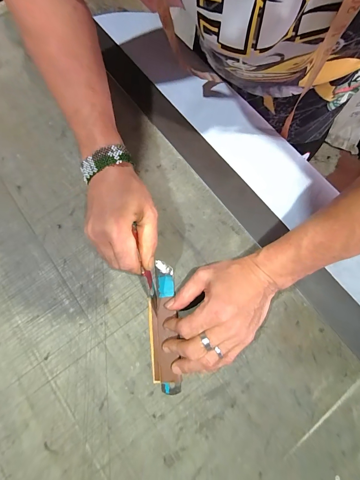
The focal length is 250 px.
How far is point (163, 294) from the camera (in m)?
0.315
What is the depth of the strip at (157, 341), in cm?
31.2
